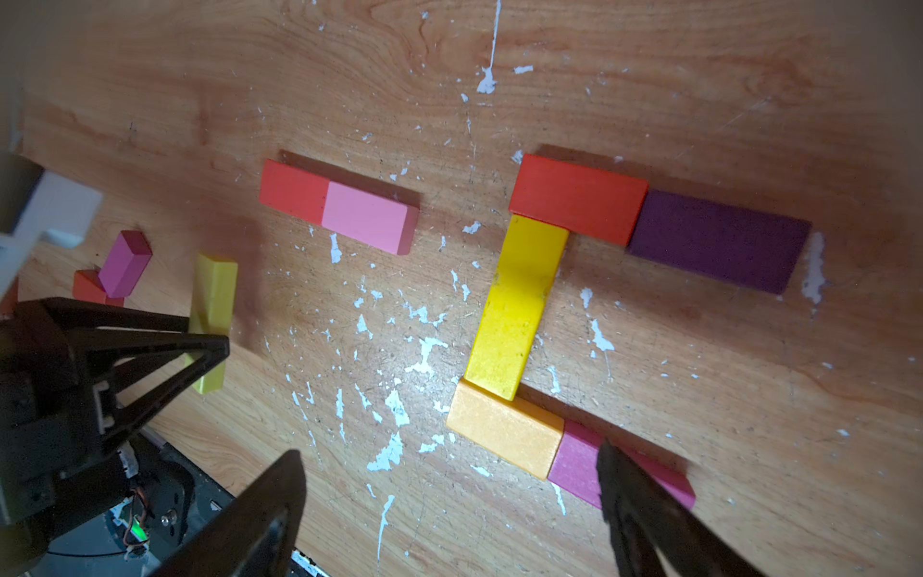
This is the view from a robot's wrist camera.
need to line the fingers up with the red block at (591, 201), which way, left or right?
Right

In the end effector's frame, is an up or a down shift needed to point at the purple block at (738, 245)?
Up

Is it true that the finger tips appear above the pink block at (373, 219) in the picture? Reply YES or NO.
NO

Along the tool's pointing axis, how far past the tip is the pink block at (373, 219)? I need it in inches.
5.2 in

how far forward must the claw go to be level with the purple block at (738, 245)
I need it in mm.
66 mm

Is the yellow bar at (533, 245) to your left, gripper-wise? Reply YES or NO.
NO

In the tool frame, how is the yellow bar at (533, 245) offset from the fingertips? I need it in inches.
Right by 1.6 in, then up by 1.2 in, then forward by 3.7 in

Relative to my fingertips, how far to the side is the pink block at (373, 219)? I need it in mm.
Left by 50 mm

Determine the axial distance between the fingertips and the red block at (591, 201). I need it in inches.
3.7 in

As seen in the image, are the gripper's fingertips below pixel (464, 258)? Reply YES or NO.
YES

